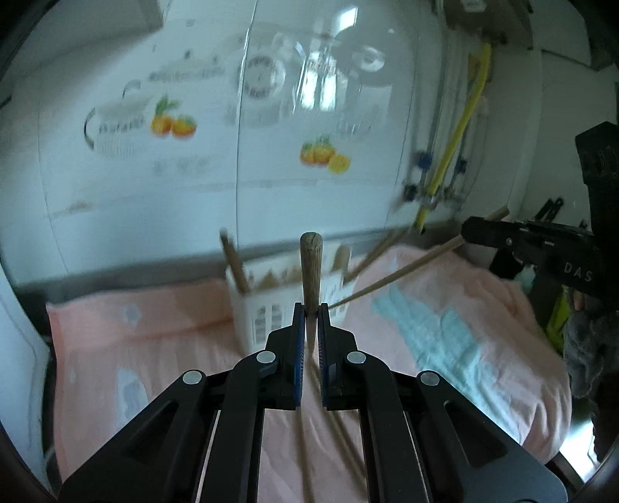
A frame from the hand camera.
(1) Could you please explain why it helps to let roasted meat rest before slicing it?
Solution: Resting helps the meat keep more of its juices when it is cut.
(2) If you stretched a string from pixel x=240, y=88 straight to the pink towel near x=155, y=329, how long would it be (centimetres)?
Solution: 39.5
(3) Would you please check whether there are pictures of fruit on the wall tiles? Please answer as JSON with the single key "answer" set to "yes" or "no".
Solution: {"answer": "yes"}
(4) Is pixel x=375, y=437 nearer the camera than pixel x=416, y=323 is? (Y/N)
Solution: Y
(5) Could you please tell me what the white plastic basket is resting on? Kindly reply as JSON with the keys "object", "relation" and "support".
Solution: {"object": "white plastic basket", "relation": "on", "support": "pink cloth"}
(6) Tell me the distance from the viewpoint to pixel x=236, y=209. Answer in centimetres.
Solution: 35.4
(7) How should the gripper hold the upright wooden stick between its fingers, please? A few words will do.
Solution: Firmly but gently, keeping it upright.
